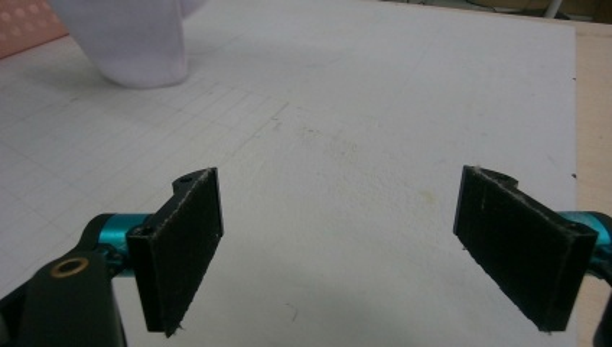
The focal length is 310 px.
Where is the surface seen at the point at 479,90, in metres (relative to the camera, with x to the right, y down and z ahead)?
(0.143, -0.068, 0.254)

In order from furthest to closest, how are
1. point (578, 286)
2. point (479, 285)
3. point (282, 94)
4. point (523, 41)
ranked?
point (523, 41) → point (282, 94) → point (479, 285) → point (578, 286)

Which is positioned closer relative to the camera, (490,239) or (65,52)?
(490,239)

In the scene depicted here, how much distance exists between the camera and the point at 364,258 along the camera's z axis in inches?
6.09

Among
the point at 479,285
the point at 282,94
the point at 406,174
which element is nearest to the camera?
the point at 479,285

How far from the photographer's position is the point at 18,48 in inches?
14.69

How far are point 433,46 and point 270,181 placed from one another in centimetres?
23.0

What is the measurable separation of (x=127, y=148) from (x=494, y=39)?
0.35 m

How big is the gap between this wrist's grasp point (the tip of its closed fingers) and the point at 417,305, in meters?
0.07

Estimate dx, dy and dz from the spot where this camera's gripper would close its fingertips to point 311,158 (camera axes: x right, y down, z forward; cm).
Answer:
(-0.5, -1.9, 9.5)

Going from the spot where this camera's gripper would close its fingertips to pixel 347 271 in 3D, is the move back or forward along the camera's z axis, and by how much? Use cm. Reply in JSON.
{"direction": "forward", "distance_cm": 3.8}

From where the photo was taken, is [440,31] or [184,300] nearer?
[184,300]

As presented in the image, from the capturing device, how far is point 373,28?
13.85 inches

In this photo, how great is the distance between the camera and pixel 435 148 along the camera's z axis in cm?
20.7

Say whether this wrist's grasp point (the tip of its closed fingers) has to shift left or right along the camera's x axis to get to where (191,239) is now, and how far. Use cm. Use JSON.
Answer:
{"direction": "left", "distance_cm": 3.7}

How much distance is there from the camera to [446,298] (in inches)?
5.45

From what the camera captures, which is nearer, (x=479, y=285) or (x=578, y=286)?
(x=578, y=286)

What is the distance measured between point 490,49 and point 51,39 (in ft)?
1.69

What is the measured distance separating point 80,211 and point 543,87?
351 mm

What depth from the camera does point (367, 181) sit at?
0.19 metres

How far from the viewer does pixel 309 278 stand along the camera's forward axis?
0.487ft

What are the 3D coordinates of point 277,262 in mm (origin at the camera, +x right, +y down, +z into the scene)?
(-13, 44, 156)

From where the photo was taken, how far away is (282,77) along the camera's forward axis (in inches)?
11.21

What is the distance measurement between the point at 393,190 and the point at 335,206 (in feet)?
0.12

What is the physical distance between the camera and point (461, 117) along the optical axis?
0.753ft

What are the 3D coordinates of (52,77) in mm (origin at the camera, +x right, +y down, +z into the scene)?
(-263, -101, 324)

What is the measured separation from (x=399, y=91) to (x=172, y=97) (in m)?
0.19
